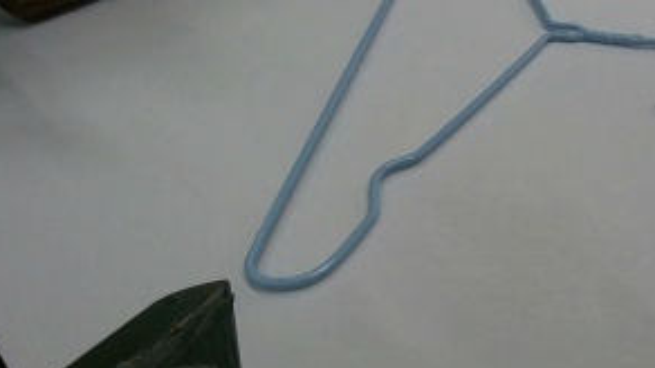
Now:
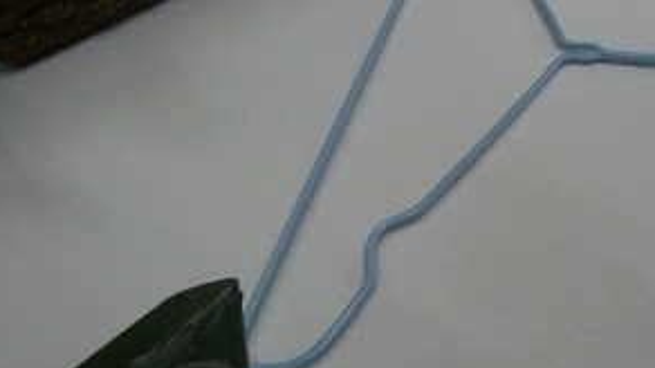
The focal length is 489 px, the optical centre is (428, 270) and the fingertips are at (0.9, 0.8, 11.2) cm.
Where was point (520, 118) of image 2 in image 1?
[510, 84]
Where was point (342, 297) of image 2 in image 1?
[346, 226]
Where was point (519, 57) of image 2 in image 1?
[508, 34]
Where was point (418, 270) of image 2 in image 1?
[417, 205]
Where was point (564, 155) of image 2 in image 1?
[549, 116]
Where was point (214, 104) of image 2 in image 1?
[223, 61]
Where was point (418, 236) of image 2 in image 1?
[418, 178]
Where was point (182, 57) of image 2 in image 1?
[192, 20]
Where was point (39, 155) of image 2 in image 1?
[52, 100]
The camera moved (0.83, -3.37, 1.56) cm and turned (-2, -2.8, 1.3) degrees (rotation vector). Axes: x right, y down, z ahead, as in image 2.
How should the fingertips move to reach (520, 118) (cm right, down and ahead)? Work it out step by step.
Match in image 1: (510, 84)
Lens distortion: small
Without the rotation = (510, 84) rotated by (2, 2.8, -1.3) degrees = (532, 60)
Shift in y = 60 - 118 = -58 px
Pixels from centre = 60 - 270 = -210 px
Depth = (focal length * move down - pixels from centre * move ahead) / shift = (489 * (-3.37) - (-210) * 1.56) / (-58) = (-1647.93 - (-327.6)) / (-58) = -1320.33 / (-58) = 22.8 cm
Right of the camera = (x - centre x) * depth / focal length = (520 - 428) * 22.8 / 489 = 4.3 cm
Down from the camera = (y - centre y) * depth / focal length = (118 - 270) * 22.8 / 489 = -7.1 cm
Offset = (right, down, depth) - fingertips = (4.3, -7.1, 22.8) - (0.9, 0.8, 11.2) = (3.4, -7.9, 11.6) cm
Would closing now pinch that exact spot? no
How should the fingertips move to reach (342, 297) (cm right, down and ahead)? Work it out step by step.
Match in image 1: (346, 226)
Lens distortion: small
Without the rotation = (346, 226) rotated by (2, 2.8, -1.3) degrees = (369, 211)
Shift in y = 211 - 297 = -86 px
Pixels from centre = 211 - 270 = -59 px
Depth = (focal length * move down - pixels from centre * move ahead) / shift = (489 * (-3.37) - (-59) * 1.56) / (-86) = (-1647.93 - (-92.04)) / (-86) = -1555.89 / (-86) = 18.1 cm
Right of the camera = (x - centre x) * depth / focal length = (342 - 428) * 18.1 / 489 = -3.2 cm
Down from the camera = (y - centre y) * depth / focal length = (297 - 270) * 18.1 / 489 = 1.0 cm
Offset = (right, down, depth) - fingertips = (-3.2, 1.0, 18.1) - (0.9, 0.8, 11.2) = (-4.1, 0.2, 6.9) cm
Would closing now pinch that exact spot? no
